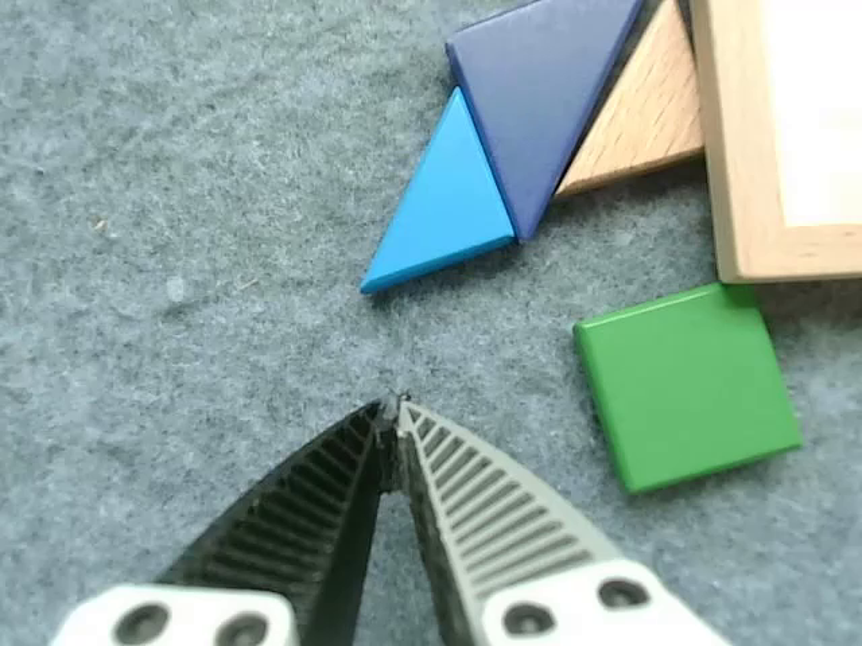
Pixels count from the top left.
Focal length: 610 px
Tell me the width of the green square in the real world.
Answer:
3.5 cm
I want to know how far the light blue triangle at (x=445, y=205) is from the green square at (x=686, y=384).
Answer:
5.9 cm
